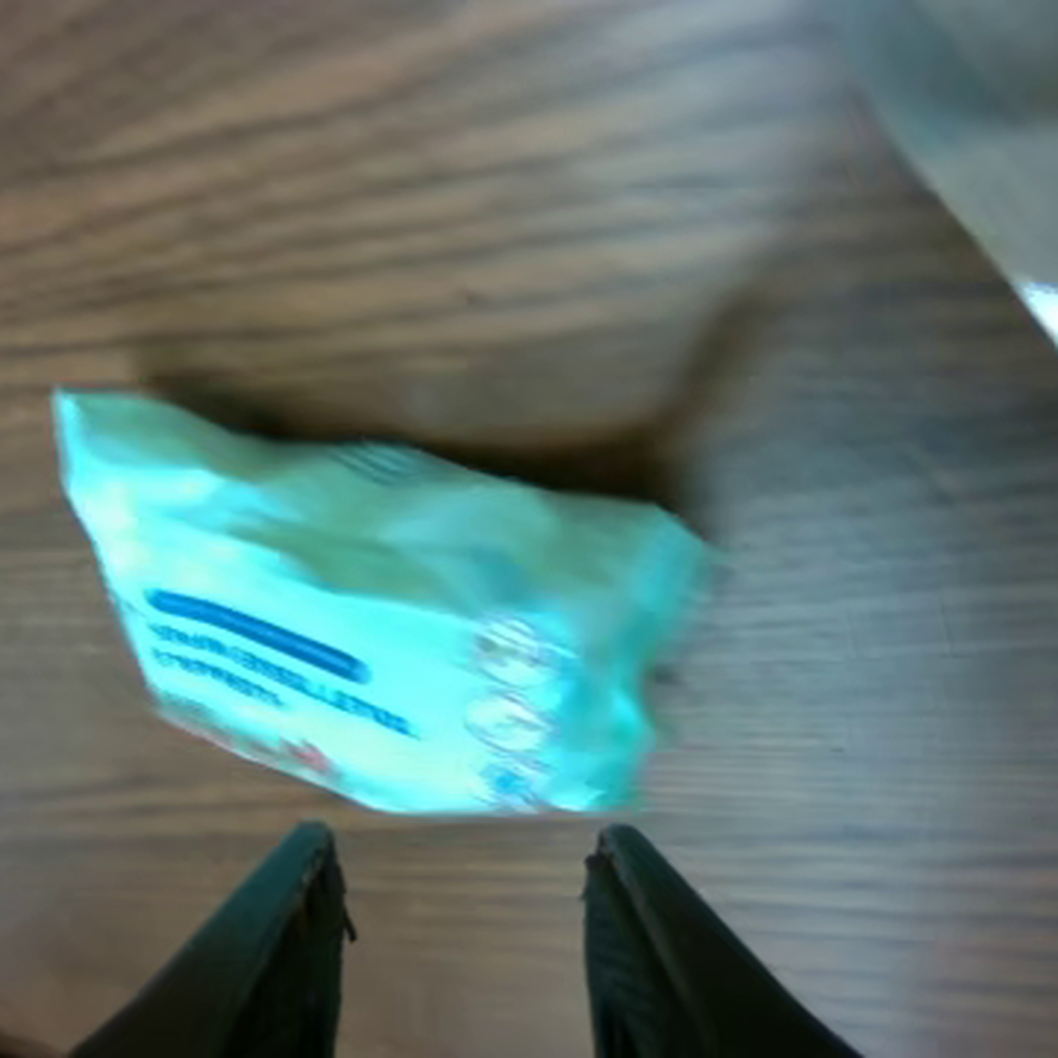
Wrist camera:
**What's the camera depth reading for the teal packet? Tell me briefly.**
15.1 cm.

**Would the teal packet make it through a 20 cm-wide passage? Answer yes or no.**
yes

